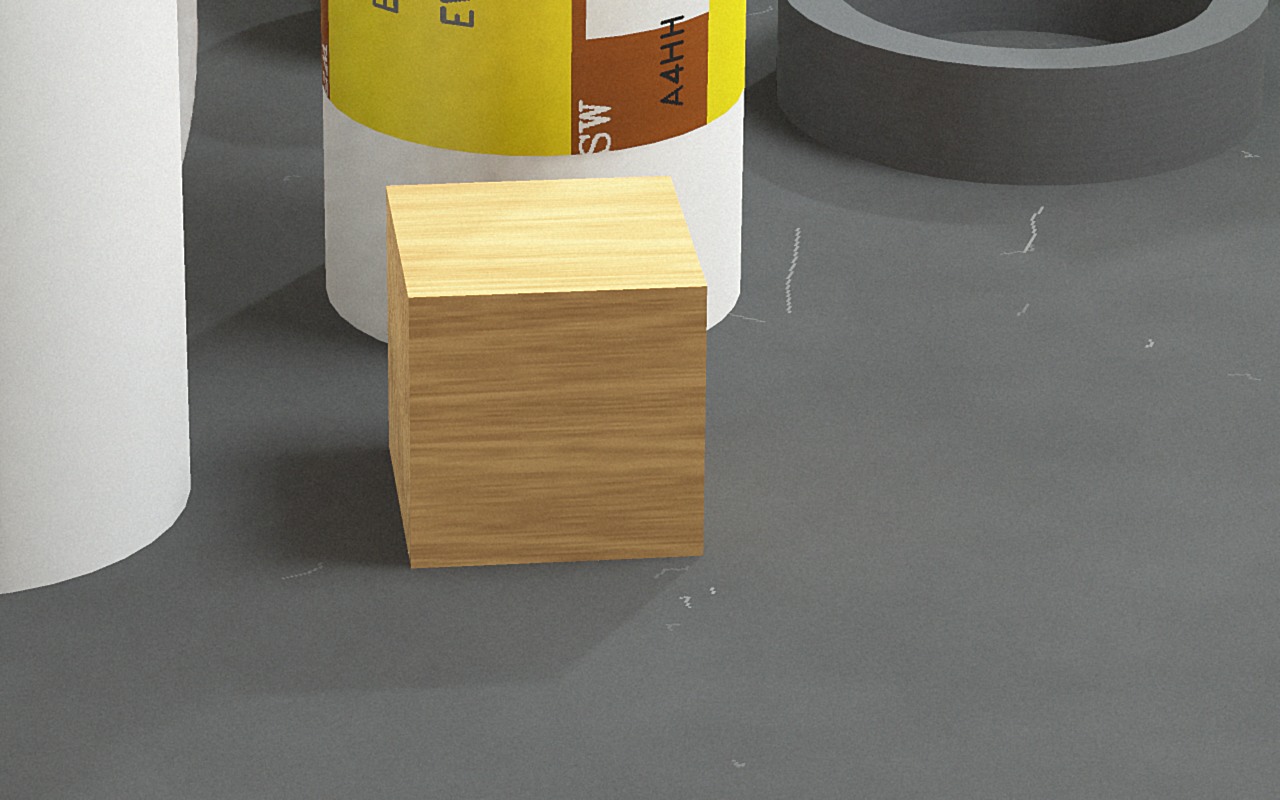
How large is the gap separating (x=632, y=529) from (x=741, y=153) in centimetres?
11.4

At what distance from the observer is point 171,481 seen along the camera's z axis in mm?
859

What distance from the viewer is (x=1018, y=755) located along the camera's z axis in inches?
31.15

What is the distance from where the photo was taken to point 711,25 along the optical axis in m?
0.914

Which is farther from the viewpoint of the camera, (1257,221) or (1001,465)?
(1257,221)

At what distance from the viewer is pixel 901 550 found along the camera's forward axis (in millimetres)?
856

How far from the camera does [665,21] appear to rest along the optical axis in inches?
35.62

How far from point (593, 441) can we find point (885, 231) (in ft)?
0.505

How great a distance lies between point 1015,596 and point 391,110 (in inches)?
5.93

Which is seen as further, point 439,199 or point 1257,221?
point 1257,221

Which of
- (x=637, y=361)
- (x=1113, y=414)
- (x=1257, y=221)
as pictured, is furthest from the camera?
(x=1257, y=221)

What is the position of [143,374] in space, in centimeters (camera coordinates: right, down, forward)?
(-8.0, -0.4, 84.3)

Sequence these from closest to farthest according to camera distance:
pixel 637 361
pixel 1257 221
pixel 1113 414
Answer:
pixel 637 361 → pixel 1113 414 → pixel 1257 221

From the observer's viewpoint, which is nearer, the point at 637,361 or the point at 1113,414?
the point at 637,361

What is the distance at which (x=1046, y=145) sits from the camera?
1.001 meters

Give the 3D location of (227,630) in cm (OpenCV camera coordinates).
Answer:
(-6.5, 3.7, 82.7)

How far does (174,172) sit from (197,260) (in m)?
0.123

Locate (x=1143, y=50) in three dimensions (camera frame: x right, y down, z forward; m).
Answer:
(0.097, -0.067, 1.004)

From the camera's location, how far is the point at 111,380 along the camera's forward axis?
836mm

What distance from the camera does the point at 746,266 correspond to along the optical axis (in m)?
0.966

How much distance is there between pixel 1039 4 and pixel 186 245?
0.674ft

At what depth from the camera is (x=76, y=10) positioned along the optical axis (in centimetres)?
80.7

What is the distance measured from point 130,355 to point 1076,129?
235 mm
